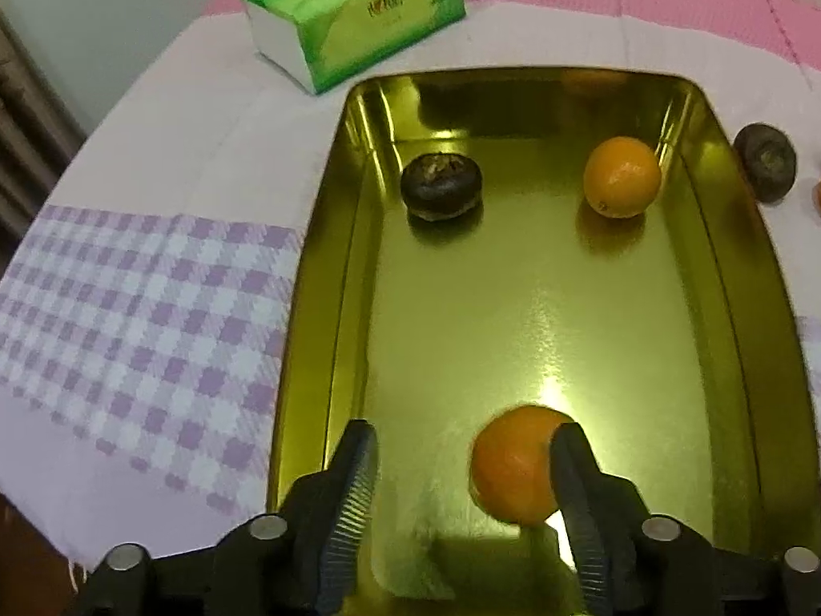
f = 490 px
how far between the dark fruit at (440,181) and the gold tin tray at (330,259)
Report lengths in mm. 62 mm
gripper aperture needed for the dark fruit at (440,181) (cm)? 3.8 cm
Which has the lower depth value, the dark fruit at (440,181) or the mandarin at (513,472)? the mandarin
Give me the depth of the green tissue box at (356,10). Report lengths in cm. 26.4 cm
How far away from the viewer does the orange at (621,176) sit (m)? 0.204 m
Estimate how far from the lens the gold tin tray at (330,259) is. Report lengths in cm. 19.7 cm
